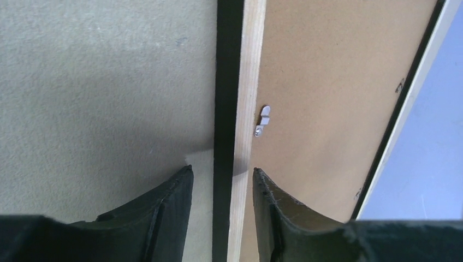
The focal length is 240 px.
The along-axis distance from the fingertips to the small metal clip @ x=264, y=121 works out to 0.035 meters.
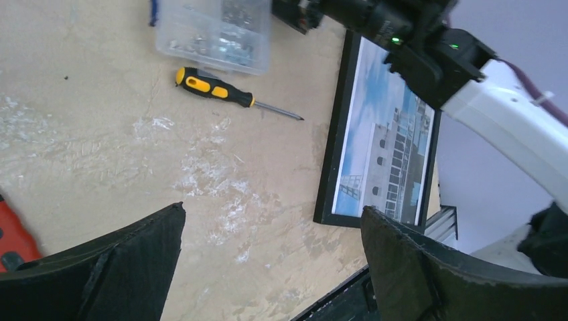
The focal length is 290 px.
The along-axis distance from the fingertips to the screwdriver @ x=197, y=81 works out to 0.212 meters.
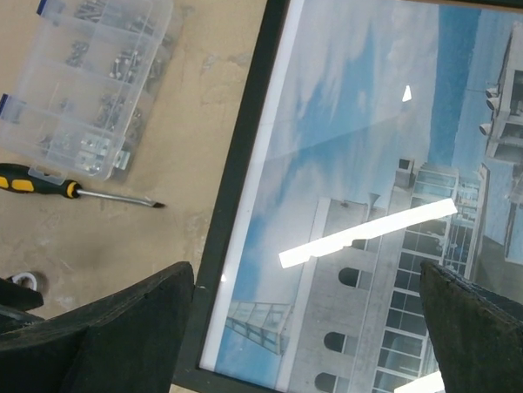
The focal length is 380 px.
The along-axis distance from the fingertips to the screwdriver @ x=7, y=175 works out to 0.210 meters.
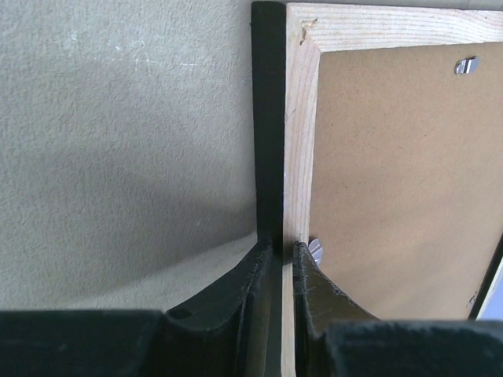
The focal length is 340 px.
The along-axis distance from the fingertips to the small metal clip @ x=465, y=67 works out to 0.110 meters.
